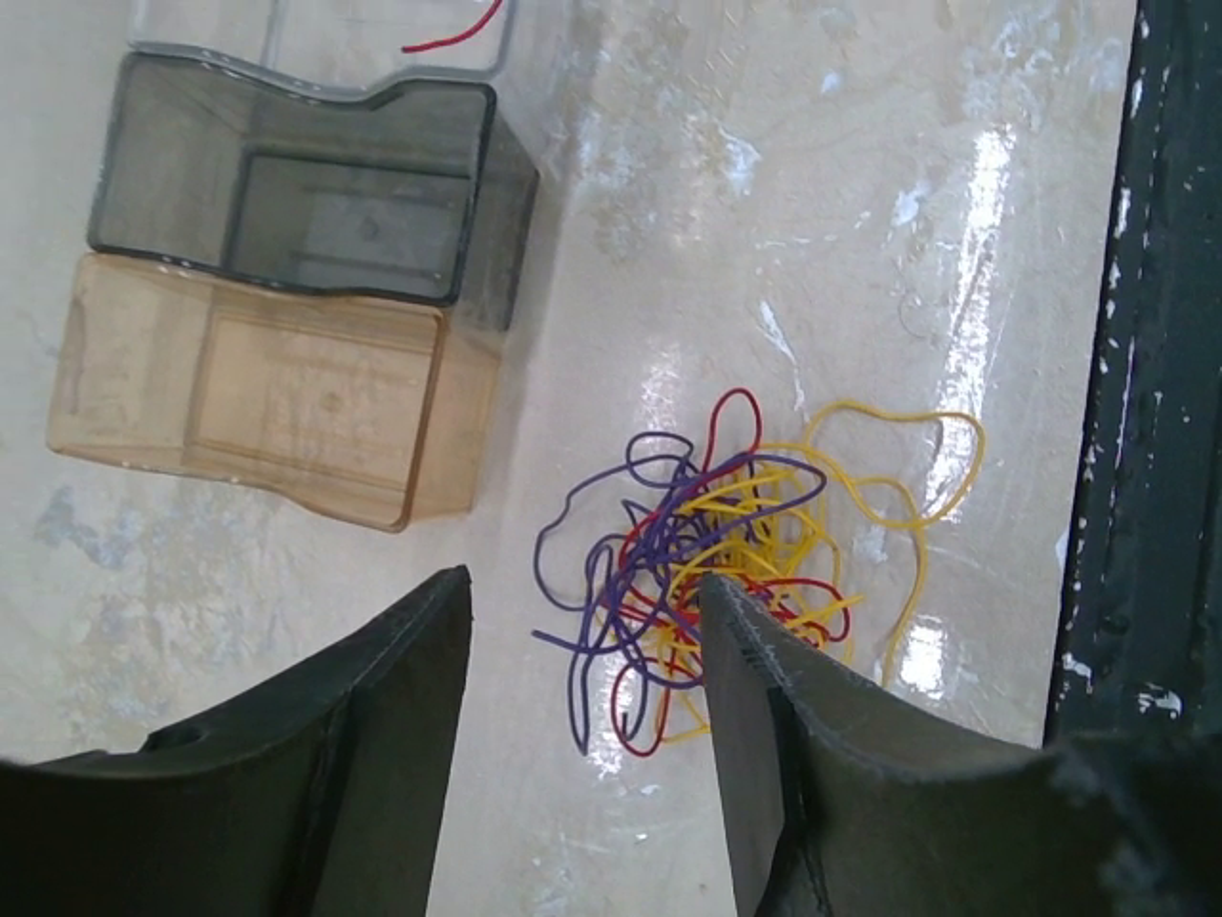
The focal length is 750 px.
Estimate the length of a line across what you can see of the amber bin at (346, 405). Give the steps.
Physical span ~ 16.6 cm
Edges: (62, 354), (483, 432)
Span in pixels = sqrt((483 - 62)**2 + (432 - 354)**2) = 428 px
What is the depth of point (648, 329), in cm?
30.9
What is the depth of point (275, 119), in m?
0.321
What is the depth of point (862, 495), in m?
0.290
